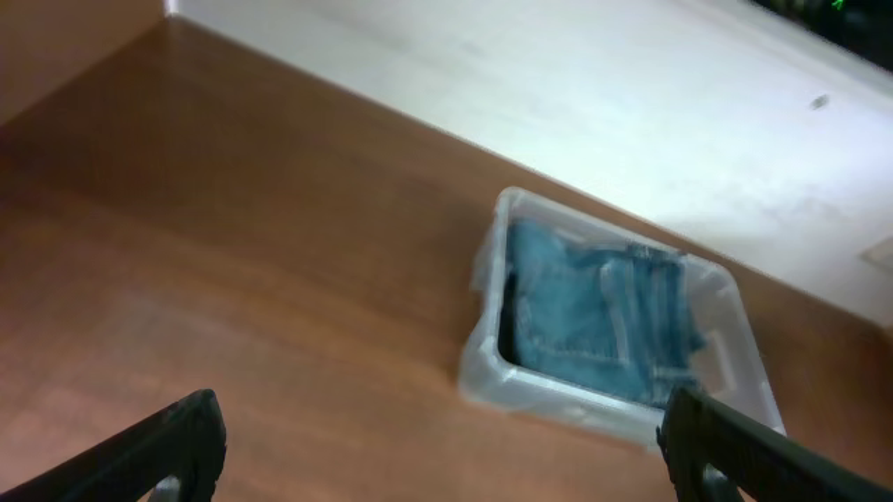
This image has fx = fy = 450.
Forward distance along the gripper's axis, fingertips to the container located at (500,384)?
30.1 cm ahead.

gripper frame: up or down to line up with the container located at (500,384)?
The gripper should go down.

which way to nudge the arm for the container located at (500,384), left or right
Right, as far as I can tell.

